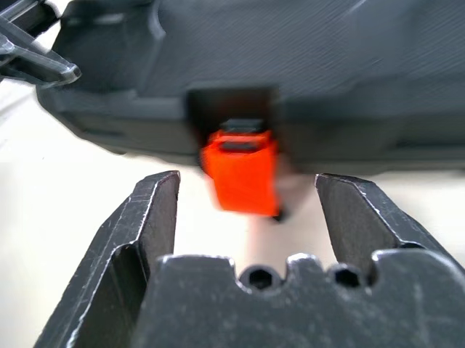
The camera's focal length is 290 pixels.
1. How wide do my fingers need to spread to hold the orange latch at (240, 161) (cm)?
2.6 cm
